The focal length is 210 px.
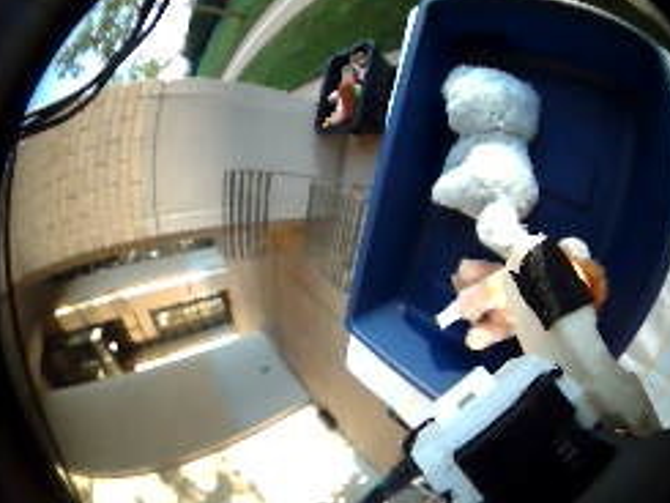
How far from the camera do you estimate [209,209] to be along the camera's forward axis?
1059mm

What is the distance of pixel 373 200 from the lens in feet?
0.614

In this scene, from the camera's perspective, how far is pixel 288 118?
3.721ft

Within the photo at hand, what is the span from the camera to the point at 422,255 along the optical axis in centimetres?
24.6

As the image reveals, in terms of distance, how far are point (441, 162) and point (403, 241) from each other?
0.104 m

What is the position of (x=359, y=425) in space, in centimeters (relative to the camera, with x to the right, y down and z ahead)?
(20.4, 202.3, 191.4)

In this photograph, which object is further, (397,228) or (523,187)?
(397,228)

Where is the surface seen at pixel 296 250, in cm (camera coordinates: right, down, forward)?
(-41.3, -1.6, 221.7)

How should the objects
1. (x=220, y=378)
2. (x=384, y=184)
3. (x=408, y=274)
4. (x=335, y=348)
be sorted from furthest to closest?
(x=220, y=378), (x=335, y=348), (x=408, y=274), (x=384, y=184)

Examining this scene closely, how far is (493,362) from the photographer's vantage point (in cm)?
17.5

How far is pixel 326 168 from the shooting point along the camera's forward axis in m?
1.393

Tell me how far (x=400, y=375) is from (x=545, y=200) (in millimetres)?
235

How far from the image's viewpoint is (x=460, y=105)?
0.412 ft

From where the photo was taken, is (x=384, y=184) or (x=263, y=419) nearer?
(x=384, y=184)

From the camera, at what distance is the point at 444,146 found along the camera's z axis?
0.195m

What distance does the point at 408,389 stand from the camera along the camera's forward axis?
0.982ft

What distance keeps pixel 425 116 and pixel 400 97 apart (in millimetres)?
37

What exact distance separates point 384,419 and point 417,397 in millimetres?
1866

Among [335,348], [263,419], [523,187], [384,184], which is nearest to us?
[523,187]

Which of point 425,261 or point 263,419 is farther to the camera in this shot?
point 263,419

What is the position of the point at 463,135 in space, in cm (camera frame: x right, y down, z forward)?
(10.9, -10.6, 14.5)

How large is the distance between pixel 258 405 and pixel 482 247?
372.7 centimetres

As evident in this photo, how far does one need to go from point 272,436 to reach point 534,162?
3.588 meters
